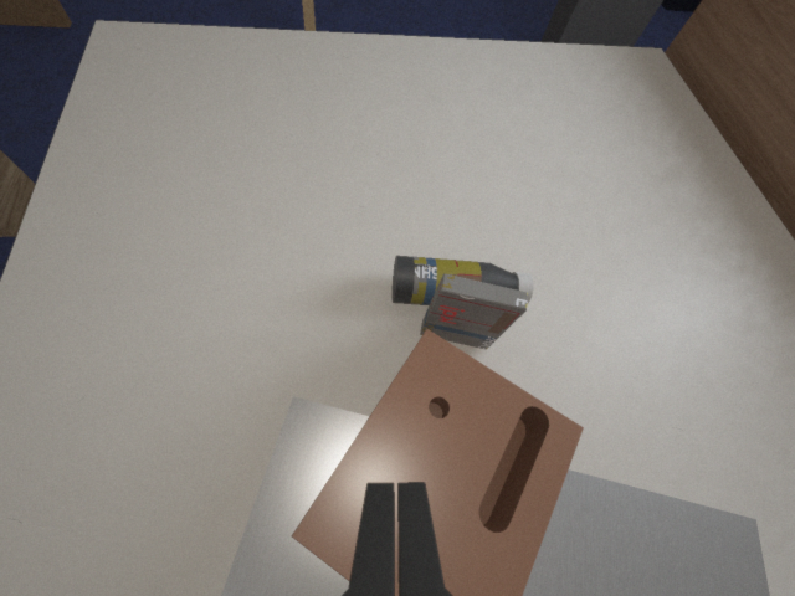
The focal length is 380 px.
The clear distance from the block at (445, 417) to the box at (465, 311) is 1.0 in.
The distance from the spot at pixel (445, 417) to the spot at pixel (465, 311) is 3.3 in.
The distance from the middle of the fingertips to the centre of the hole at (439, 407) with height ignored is 2.4 in.
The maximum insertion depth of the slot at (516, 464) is 1.4 in.
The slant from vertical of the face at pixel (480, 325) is 0°.
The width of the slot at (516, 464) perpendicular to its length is 0.8 in.
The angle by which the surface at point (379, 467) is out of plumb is 90°.
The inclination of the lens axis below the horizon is 63°.
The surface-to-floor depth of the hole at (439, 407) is 0.8 in.
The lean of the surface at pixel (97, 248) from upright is 90°.
